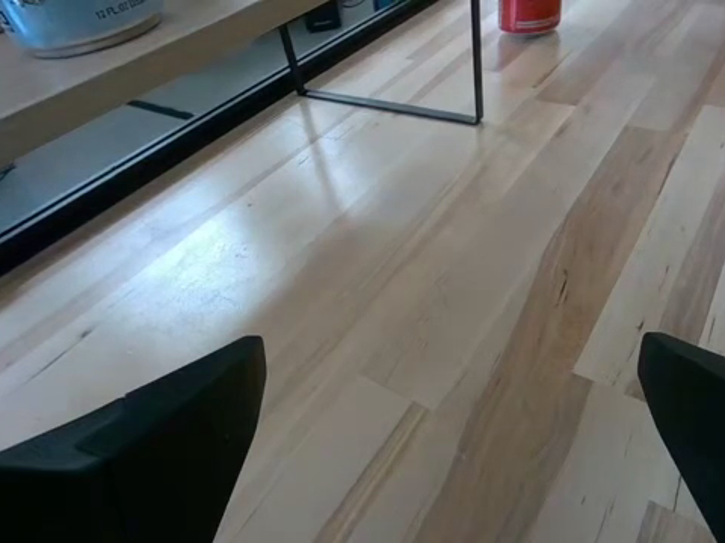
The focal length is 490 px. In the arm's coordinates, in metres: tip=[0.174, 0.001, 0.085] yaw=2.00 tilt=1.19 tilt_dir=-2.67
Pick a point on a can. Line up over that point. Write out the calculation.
Can: pixel (61, 29)
Spot straight below the gripper: (468, 535)
Gap right in the picture: about -0.127 m
Gap up in the picture: about 0.116 m
Picture right, in the arm's axes = (cos(yaw), sin(yaw)) = (cos(2.00), sin(2.00)) = (-0.416, 0.909)
Picture up, in the arm's axes = (-sin(yaw), cos(yaw)) = (-0.909, -0.416)
Move = gap right * picture right + gap up * picture up = -0.127 * (-0.416, 0.909) + 0.116 * (-0.909, -0.416) = (-0.053, -0.164) m
Target = tip + move = (0.174, 0.001) + (-0.053, -0.164) = (0.121, -0.163) m
Length of the move = sqrt((-0.053)^2 + (-0.164)^2) = 0.172 m
Lined up to begin with (within 0.02 m)? 0.172 >= 0.02, so no
